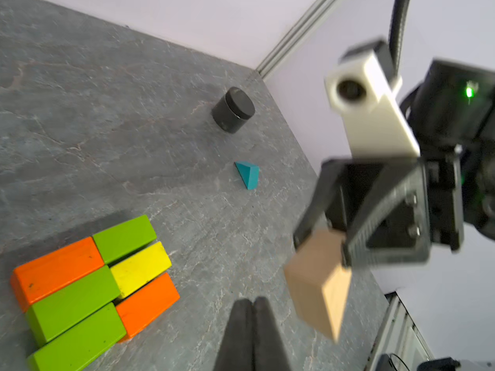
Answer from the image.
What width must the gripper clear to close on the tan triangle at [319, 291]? Around 3.4 cm
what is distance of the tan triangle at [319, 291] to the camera Around 13.3 cm
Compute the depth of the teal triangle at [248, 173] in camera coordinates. Around 49.6 cm
